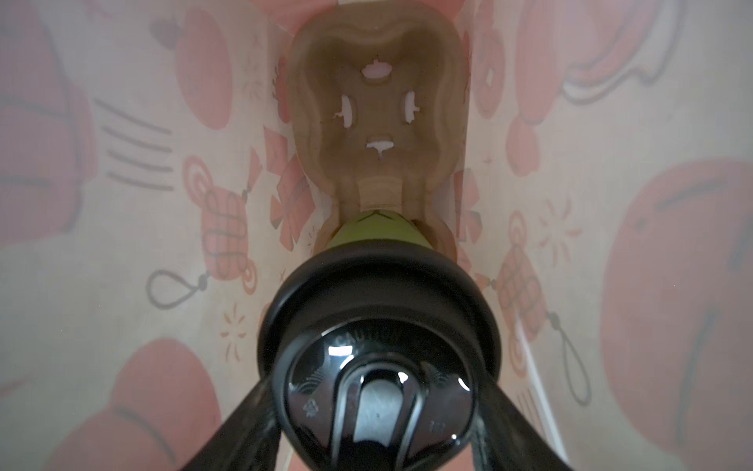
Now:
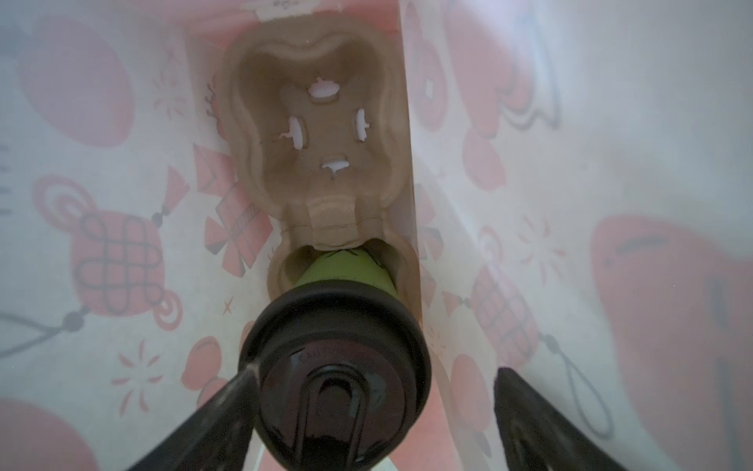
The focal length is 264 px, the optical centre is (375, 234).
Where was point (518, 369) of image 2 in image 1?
moved
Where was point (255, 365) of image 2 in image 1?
moved
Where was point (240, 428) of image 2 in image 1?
on the gripper
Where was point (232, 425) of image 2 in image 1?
on the gripper
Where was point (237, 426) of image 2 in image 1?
on the gripper
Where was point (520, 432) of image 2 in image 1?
on the gripper
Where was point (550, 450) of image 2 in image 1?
on the gripper
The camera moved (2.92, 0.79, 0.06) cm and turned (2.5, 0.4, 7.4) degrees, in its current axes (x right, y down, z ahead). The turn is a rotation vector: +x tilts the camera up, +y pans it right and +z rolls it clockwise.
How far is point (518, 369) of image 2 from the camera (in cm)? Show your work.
Same point in image 1: it moved, so can't triangulate
Estimated depth ≈ 9.2 cm
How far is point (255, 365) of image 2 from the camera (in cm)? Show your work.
Same point in image 1: it moved, so can't triangulate
Estimated depth ≈ 9.5 cm
